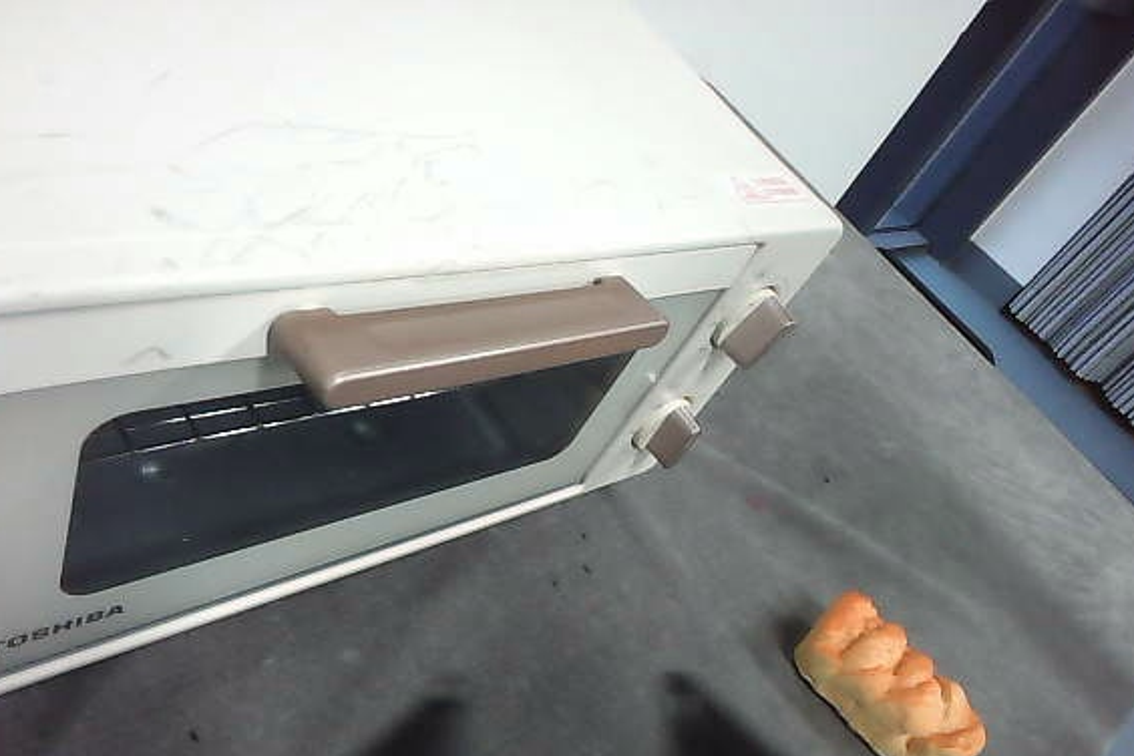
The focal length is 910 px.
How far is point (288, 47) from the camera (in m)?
0.29
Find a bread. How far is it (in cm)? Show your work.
Location: (893, 682)
Edge pixels: (853, 730), (927, 656)
Apparent size = sqrt((927 - 853)**2 + (730 - 656)**2) = 105 px
Actual size ~ 5.7 cm
Distance = focal length * actual size / apparent size = 910 * 5.7 / 105 = 49.4 cm
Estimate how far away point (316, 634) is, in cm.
39.8
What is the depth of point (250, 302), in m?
0.22
